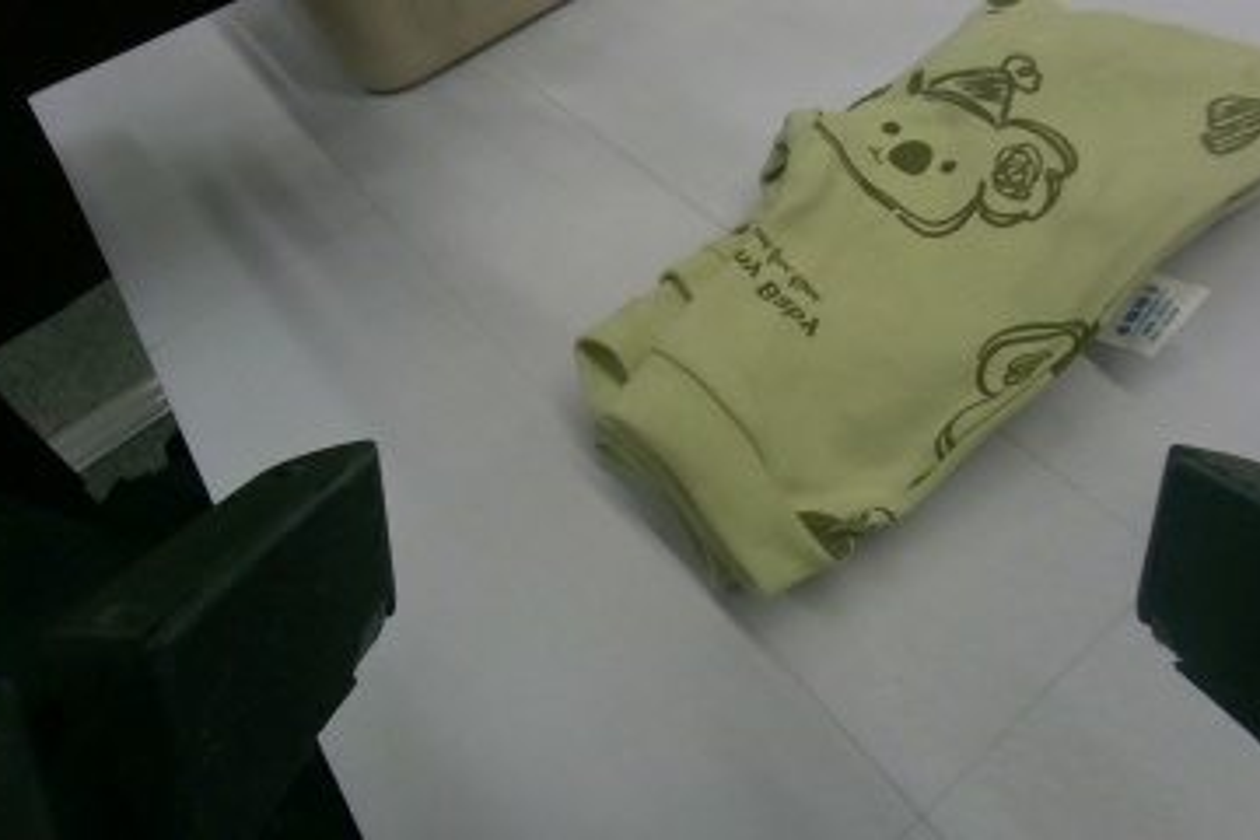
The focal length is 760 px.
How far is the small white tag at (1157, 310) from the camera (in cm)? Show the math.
True size ≈ 2.5 cm
Edges: (1124, 348), (1182, 283)
Apparent size = √((1182 - 1124)² + (348 - 283)²) = 87 px
Distance from the camera = focal length · true size / apparent size = 760 · 2.5 / 87 = 21.8 cm
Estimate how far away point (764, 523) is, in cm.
18.8
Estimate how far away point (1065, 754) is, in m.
0.17
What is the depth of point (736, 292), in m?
0.22
